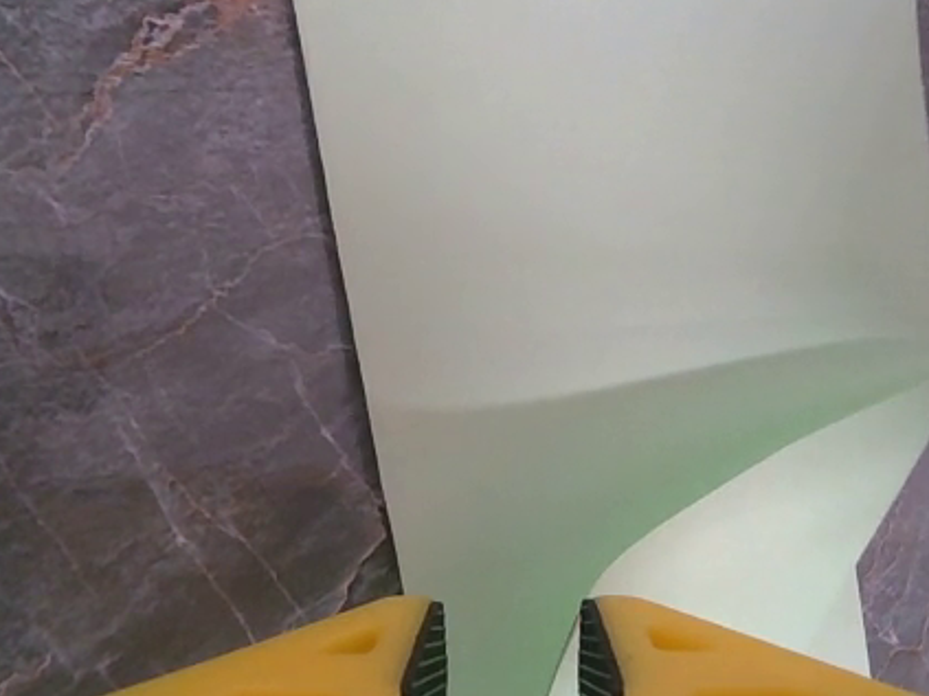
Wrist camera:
- pointing at the thin pale green paper sheet seen at (607, 23): required horizontal and vertical move
I need it in m.
- Correction is 0.015 m to the right and 0.054 m up.
- Compute the distance along the gripper's forward axis from the finger tips to the thin pale green paper sheet seen at (607, 23). I need it in m.
- 0.077 m.
